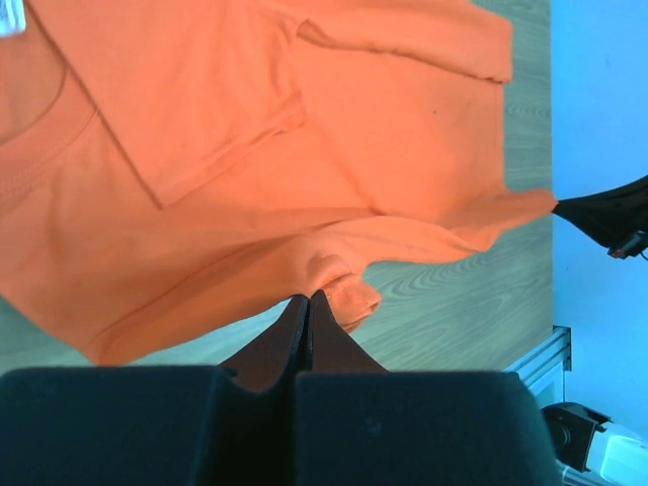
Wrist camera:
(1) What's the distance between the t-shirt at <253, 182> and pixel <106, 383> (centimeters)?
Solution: 29.9 cm
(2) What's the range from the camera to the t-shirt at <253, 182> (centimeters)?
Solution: 32.1 cm
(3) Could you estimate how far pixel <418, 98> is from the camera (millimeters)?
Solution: 458 mm
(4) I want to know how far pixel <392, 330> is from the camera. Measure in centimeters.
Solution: 45.2 cm
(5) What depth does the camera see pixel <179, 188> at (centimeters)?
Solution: 28.3 cm
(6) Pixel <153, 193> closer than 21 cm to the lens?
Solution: no
